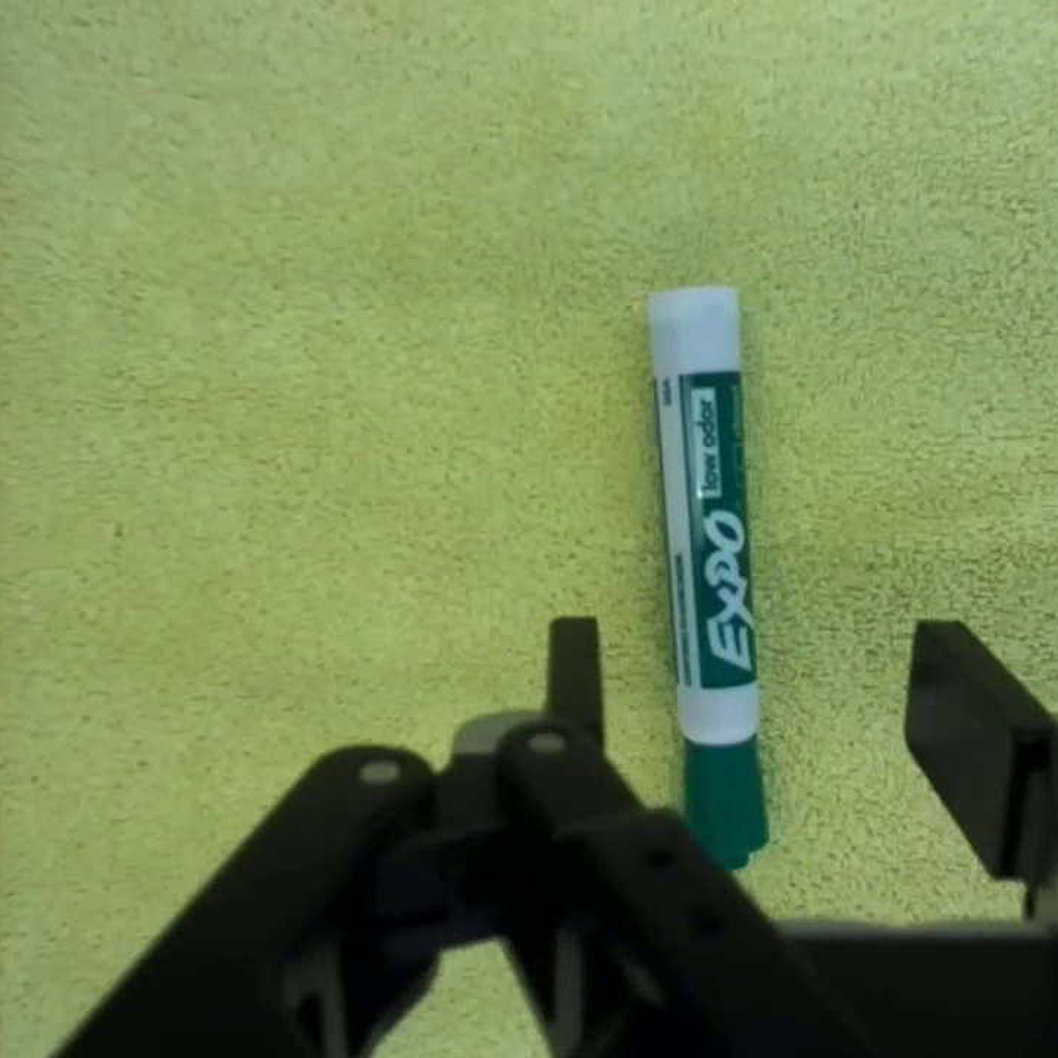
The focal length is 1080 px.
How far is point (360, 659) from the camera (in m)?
0.241
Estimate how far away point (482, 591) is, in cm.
23.8
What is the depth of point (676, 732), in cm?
23.9
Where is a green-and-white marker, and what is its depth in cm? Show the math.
Pixel: (694, 313)
Endpoints: (667, 580), (749, 575)
Size in pixels = √((749 - 667)² + (580 - 575)²) = 82 px
Actual size ≈ 1.7 cm
Depth = focal length · actual size / size in pixels = 1080 · 1.7 / 82 = 22.4 cm
